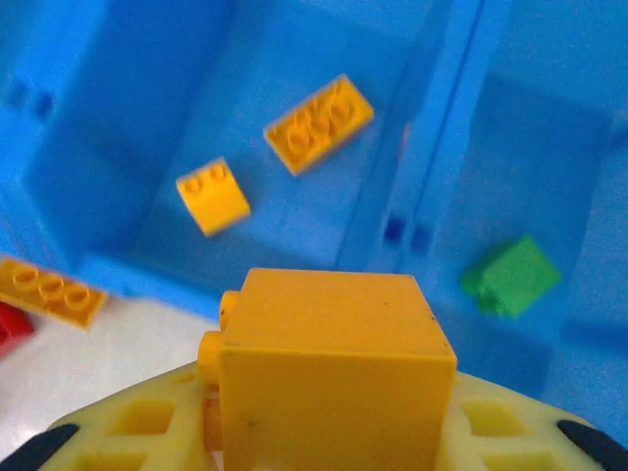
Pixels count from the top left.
If I drew a straight line from the chunky yellow-orange brick at pixel (334,377) to the point at (176,43), how long would it be? A rough figure will do. Tell me briefly.
Answer: Approximately 216 millimetres.
The chunky yellow-orange brick at pixel (334,377) — depth? A rough figure will do. Tell me briefly.
Answer: Somewhere near 58 millimetres.
I'd like the distance from the camera to the point at (176,43). A rough figure will do. Tell me briefly.
Answer: Estimated at 213 millimetres.
Quick one: how much further out is the point at (289,253) than the point at (419,57)? A rough figure will do. Tell me briefly.
Answer: 39 millimetres, approximately.
